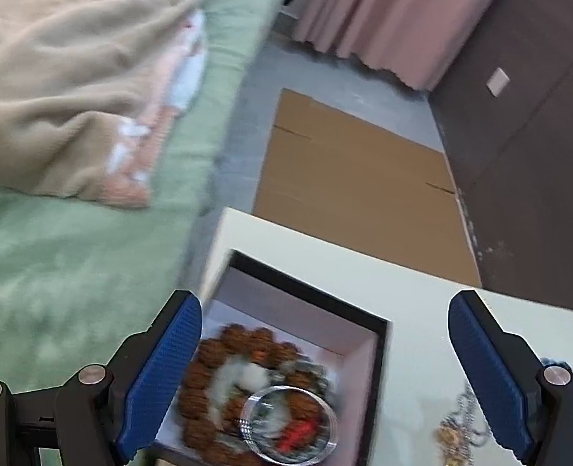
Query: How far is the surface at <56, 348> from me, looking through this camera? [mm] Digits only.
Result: 201
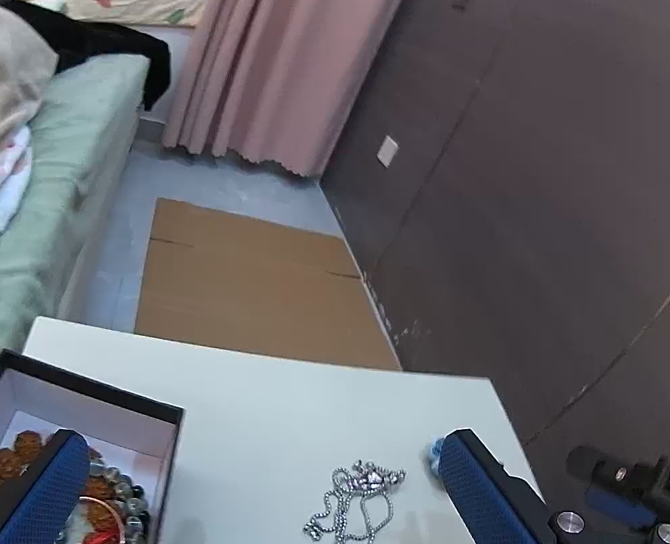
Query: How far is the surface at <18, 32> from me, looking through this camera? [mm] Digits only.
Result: 416
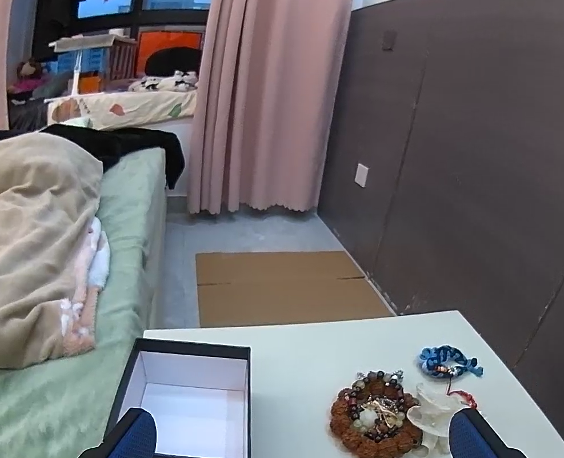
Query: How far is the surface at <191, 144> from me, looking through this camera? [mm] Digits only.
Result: 1610
